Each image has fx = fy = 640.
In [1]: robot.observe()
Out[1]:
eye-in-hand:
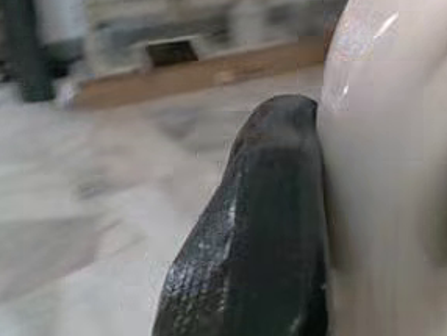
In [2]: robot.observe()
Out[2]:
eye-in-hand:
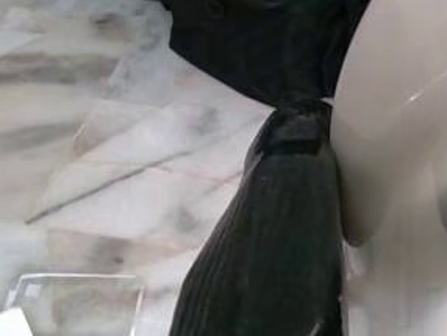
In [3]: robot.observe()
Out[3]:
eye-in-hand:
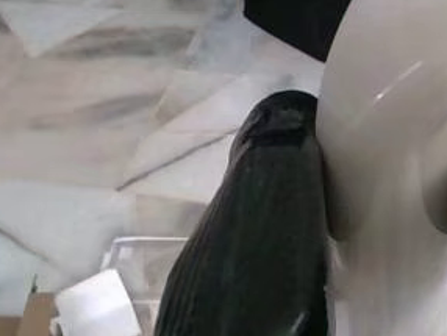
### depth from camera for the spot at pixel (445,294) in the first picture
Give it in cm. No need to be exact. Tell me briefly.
Approximately 9 cm.

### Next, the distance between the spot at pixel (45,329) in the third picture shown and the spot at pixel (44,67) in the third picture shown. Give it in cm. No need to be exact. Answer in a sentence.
The distance is about 62 cm.

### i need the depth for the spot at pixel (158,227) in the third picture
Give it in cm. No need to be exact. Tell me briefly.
About 97 cm.

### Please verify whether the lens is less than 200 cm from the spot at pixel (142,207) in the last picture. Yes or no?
Yes

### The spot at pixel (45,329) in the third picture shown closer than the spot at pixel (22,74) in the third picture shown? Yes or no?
Yes

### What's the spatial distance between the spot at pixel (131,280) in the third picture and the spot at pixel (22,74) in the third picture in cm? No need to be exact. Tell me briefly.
approx 54 cm

